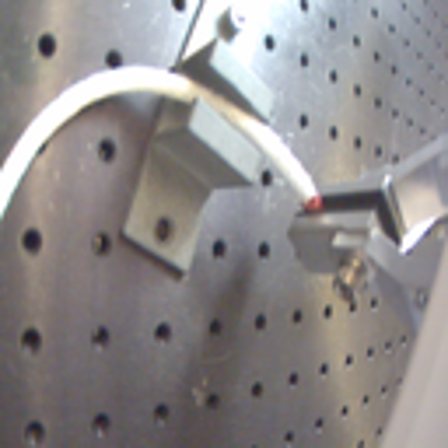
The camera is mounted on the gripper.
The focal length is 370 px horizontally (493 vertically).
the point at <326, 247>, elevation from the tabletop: 2 inches
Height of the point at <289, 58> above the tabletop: 0 inches
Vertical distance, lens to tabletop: 5 inches
